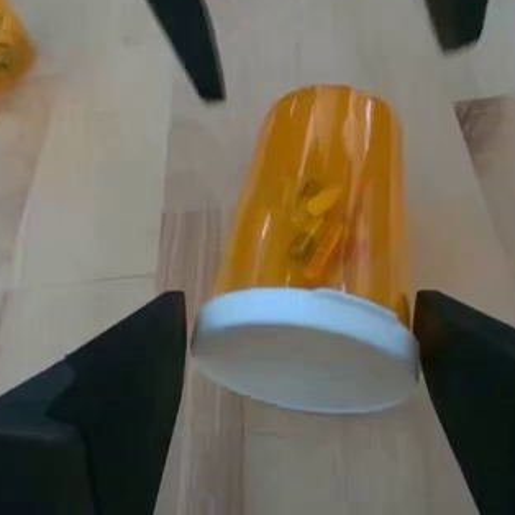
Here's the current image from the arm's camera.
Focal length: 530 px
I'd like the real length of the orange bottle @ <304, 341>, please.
7.4 centimeters
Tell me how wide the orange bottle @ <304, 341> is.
3.6 centimeters
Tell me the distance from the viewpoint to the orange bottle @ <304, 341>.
9.3 centimeters
